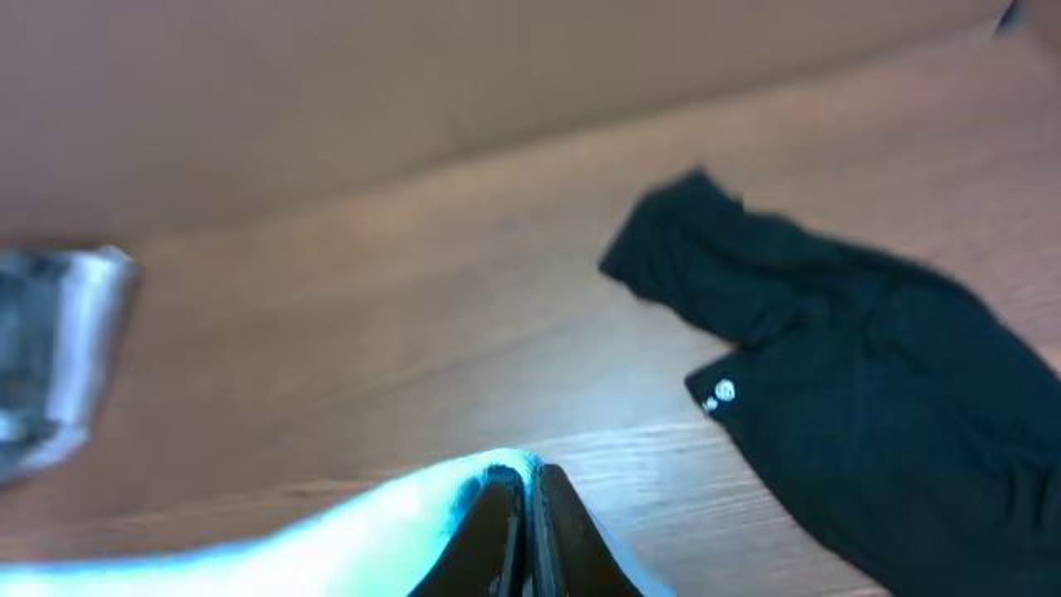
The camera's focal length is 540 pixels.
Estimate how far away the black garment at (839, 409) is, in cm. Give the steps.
Actual span ≈ 26.8 cm
Opposite edges: (767, 485), (959, 286)
Span in pixels = √((959 − 767)² + (485 − 286)²) = 277 px
Depth = focal length × actual span / span in pixels = 540 × 26.8 / 277 = 52.2 cm
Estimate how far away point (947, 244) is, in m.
0.539
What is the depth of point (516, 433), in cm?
54.8
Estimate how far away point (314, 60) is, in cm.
54.2
